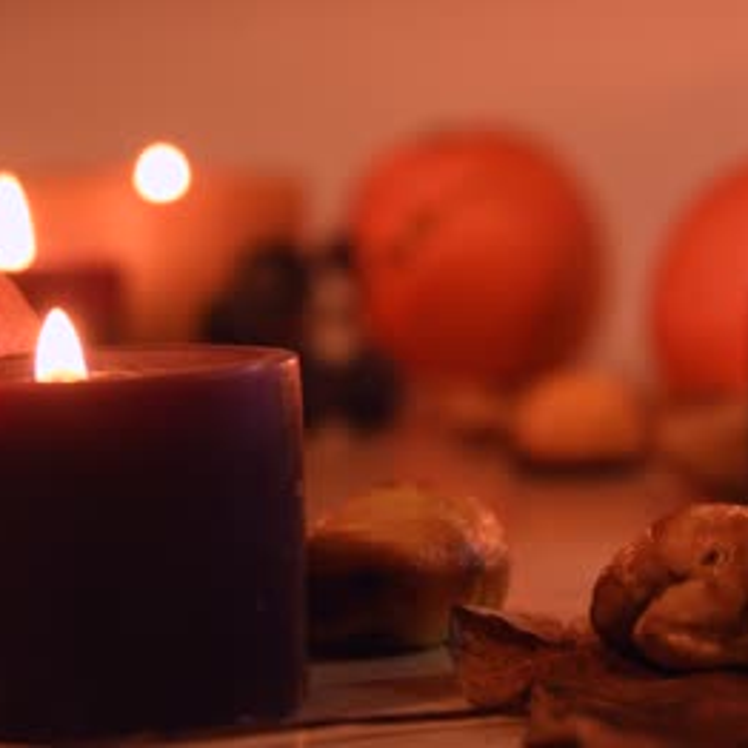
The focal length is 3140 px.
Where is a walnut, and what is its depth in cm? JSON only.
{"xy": [732, 595], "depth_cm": 42.6}
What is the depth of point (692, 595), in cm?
42.8
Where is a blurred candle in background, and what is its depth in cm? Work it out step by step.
Pixel: (164, 229)
Edge pixels: (38, 226), (298, 232)
Size in pixels = √((298 - 38)² + (232 - 226)²) = 260 px
True size ≈ 6.1 cm
Depth = focal length × true size / size in pixels = 3140 × 6.1 / 260 = 73.7 cm
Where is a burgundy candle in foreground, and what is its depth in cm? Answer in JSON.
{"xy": [104, 546], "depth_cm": 41.8}
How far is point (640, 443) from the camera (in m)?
0.663
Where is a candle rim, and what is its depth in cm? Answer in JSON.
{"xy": [124, 375], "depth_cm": 42.8}
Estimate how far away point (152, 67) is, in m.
0.910
